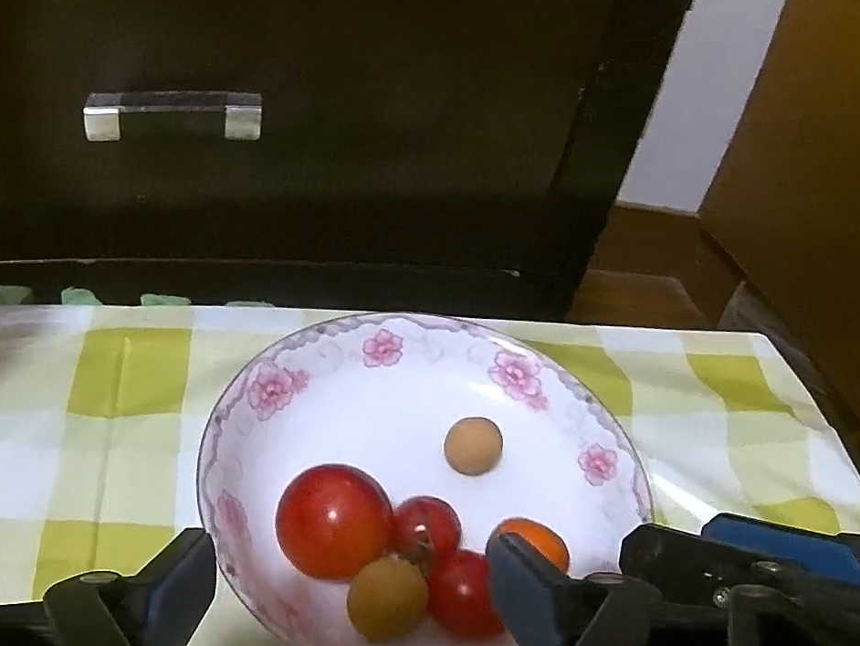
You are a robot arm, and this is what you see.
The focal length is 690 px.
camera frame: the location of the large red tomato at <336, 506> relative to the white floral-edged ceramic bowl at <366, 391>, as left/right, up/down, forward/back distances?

Left 12 millimeters, down 40 millimeters, back 82 millimeters.

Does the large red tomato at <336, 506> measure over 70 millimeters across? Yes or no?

No.

